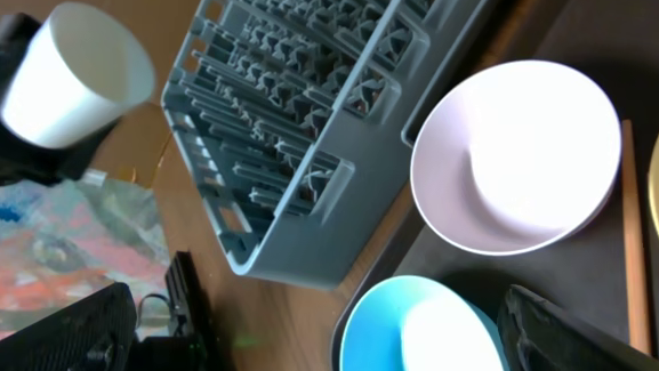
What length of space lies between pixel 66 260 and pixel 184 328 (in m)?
0.621

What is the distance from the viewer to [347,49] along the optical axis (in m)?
0.404

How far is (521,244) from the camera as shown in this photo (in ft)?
0.711

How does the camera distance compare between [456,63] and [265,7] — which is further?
[265,7]

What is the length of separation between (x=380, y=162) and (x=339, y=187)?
40mm

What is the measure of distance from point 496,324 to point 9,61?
13.52 inches

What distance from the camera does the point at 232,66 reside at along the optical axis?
0.634 metres

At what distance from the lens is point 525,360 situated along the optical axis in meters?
0.083

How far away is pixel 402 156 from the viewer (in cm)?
31.4

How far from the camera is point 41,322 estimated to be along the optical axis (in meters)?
0.070

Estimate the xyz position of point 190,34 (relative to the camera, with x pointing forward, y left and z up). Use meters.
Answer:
(0.615, 0.237, 0.256)

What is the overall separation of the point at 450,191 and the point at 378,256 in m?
0.085

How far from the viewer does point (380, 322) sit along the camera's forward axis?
281 mm

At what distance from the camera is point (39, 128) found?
0.230 meters

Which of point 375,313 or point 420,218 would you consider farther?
point 420,218

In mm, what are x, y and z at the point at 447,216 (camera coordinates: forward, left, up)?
(256, -80, -21)

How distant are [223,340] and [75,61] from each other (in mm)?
397

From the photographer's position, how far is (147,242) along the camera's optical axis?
0.999 metres

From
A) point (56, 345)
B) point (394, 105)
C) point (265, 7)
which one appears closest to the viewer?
point (56, 345)

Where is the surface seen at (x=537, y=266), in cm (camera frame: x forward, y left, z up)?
(23.6, -12.9, -5.0)

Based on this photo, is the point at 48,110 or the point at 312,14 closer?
the point at 48,110

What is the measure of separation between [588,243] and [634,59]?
113 millimetres

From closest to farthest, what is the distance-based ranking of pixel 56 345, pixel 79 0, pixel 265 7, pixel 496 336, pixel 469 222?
pixel 56 345
pixel 496 336
pixel 469 222
pixel 265 7
pixel 79 0
